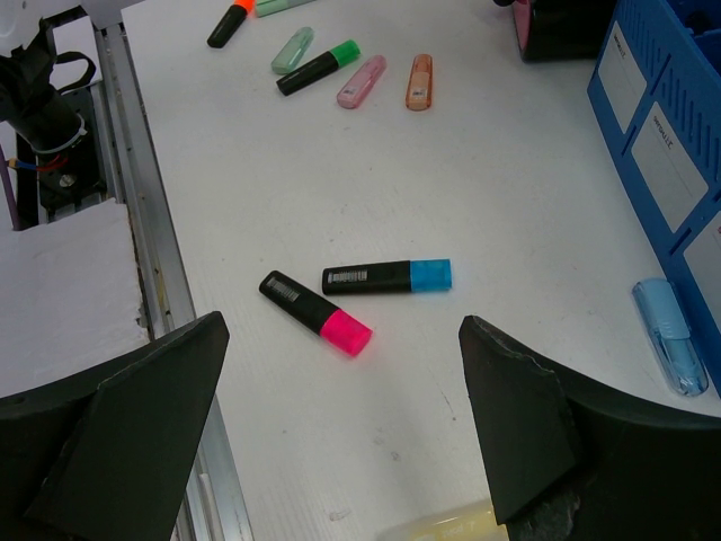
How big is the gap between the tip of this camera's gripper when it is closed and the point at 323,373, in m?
0.197

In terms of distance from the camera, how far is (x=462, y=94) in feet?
1.543

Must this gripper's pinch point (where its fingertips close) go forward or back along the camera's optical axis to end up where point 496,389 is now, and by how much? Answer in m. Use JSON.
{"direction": "back", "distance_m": 0.036}

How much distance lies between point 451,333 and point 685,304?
0.166 meters

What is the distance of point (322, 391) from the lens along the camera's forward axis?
330mm

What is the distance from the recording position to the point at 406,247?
38.3cm

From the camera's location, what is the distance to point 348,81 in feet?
1.615

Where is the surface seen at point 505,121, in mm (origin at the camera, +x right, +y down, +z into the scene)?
(145, -157, 441)

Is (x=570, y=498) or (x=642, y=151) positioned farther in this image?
(x=642, y=151)

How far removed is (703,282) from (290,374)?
29.5cm

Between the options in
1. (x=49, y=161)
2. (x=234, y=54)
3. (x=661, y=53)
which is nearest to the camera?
(x=661, y=53)

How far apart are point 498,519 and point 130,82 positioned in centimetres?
67.8

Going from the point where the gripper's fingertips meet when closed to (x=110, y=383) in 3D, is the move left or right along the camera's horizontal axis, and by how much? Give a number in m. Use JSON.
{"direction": "left", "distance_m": 0.043}

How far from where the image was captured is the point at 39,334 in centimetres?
39.2

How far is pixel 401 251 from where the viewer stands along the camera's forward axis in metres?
0.381

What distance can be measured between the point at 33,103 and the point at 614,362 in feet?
1.950

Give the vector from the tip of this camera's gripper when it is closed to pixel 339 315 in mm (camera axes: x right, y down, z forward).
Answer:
(-10, 13, 192)

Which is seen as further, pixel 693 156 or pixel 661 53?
pixel 661 53

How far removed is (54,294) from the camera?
16.26 inches

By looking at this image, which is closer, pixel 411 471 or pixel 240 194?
pixel 411 471

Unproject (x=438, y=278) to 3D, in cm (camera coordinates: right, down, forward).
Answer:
(6.1, 0.1, 34.7)

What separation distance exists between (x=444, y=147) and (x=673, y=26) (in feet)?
0.642

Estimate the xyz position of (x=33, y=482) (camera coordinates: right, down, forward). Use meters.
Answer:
(-0.047, 0.030, 0.063)

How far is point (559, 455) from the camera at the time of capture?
0.256 feet

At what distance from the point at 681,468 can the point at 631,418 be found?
17 millimetres

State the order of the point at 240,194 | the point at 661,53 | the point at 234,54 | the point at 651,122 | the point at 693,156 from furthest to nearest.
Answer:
the point at 234,54, the point at 240,194, the point at 651,122, the point at 661,53, the point at 693,156

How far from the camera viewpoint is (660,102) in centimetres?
30.8
